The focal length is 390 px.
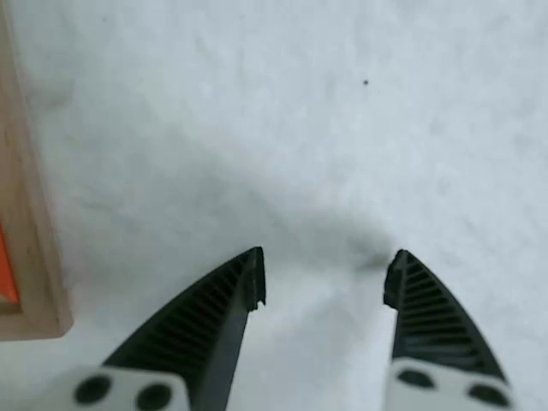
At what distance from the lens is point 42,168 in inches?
4.48

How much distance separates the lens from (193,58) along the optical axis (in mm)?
108

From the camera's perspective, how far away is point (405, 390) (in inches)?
2.74

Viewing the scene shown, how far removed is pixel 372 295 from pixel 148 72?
0.10 meters

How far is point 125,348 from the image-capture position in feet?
0.28

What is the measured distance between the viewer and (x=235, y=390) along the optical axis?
0.14 m

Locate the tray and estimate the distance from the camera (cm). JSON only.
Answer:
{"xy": [34, 256], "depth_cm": 11.2}

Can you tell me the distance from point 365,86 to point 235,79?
1.48 inches

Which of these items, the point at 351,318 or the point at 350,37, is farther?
the point at 351,318

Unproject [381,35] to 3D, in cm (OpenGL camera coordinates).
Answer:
(2.8, 4.8, -10.9)

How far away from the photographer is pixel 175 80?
10.9 centimetres

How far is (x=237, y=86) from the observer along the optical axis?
0.11 m

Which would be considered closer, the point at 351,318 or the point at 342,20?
the point at 342,20

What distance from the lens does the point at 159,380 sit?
7.2cm

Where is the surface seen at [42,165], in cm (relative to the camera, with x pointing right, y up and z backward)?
(-7.0, 1.2, -11.4)

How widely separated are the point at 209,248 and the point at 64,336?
5.8 cm
